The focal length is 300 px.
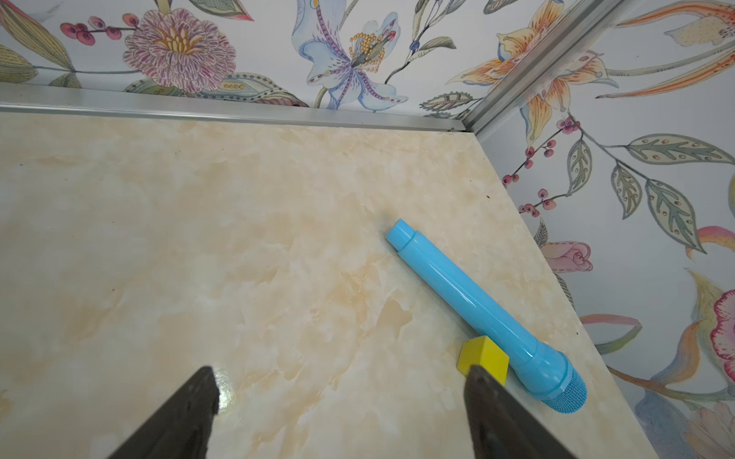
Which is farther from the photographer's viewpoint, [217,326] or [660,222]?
[660,222]

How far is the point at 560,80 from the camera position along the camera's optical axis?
0.464 m

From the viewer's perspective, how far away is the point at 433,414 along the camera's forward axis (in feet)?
0.884

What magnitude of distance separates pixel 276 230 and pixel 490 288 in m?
0.258

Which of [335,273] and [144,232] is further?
[335,273]

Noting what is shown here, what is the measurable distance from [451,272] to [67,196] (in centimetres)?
31.6

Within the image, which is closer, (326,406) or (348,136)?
(326,406)

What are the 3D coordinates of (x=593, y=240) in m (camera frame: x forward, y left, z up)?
(0.460, -0.319, -0.013)

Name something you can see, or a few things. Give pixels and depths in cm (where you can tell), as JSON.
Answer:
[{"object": "stray yellow block", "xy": [481, 358]}, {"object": "adjacent blue tube", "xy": [476, 305], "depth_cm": 30.3}]

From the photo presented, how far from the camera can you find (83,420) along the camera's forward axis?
0.522 feet

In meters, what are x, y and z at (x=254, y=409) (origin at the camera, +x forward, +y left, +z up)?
(0.203, 0.077, -0.113)

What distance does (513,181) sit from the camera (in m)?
0.538

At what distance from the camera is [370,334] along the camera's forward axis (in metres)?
0.269

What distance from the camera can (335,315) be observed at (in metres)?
0.260

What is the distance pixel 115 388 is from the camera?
0.171m

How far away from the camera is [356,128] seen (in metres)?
0.377

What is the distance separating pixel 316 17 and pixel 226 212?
193 mm

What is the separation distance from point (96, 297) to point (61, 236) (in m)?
0.046
